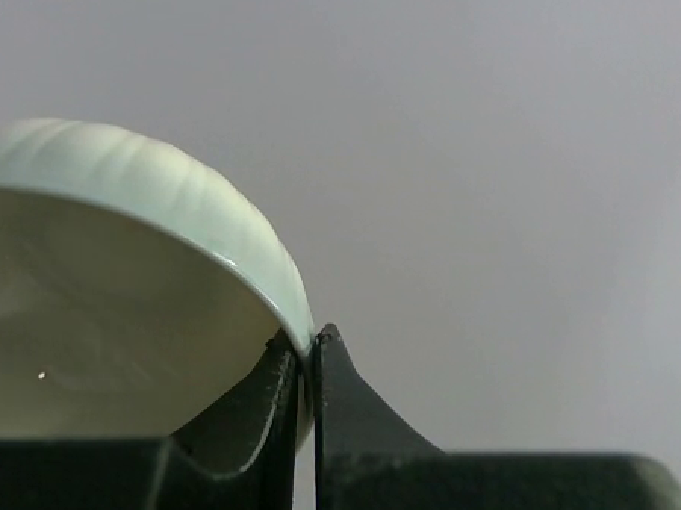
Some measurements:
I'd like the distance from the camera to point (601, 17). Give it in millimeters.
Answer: About 456 mm from the camera.
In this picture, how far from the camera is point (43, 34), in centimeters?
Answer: I'd estimate 42.6 cm.
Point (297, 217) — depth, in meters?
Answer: I'd say 0.457 m.
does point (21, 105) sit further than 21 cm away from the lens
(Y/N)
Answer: Y
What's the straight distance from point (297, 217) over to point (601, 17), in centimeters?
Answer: It's about 28.1 cm.
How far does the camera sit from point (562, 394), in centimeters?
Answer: Its depth is about 49.4 cm.
